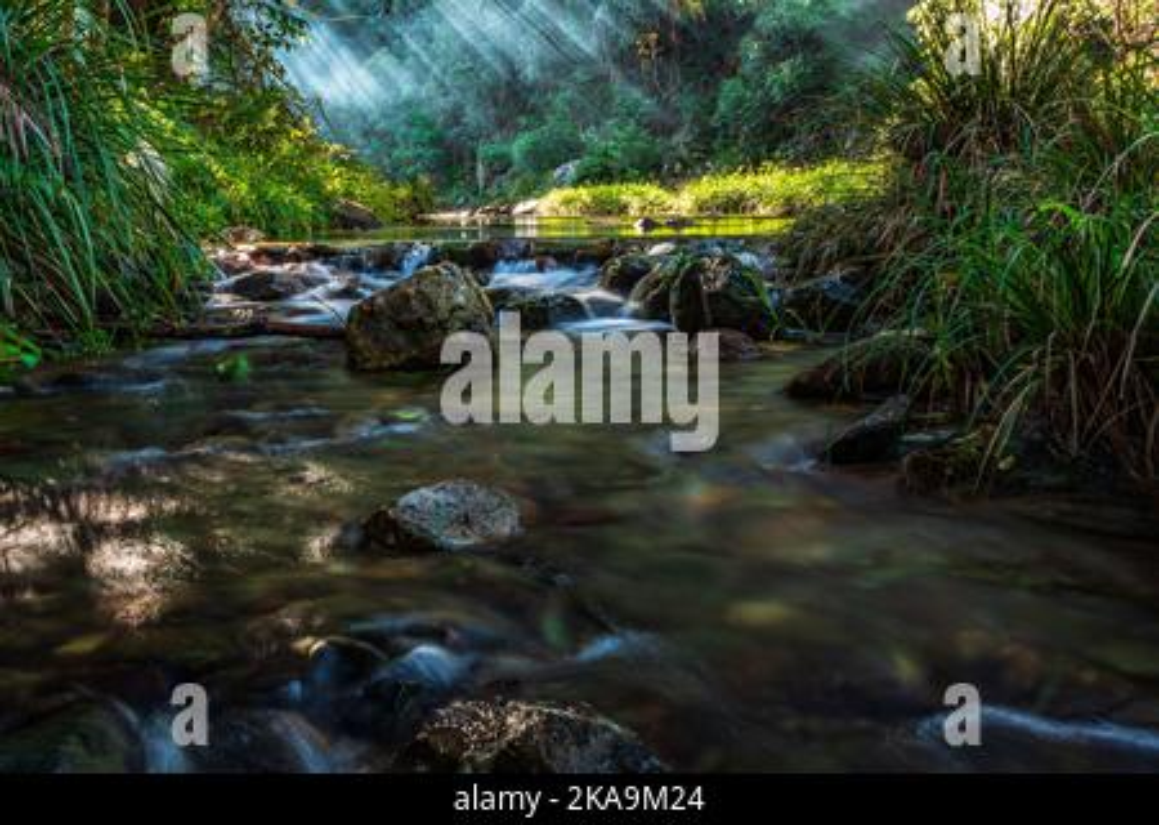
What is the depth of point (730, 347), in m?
4.850
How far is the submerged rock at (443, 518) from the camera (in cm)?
226.2
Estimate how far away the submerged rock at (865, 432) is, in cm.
285.0
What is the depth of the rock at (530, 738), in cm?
133.6
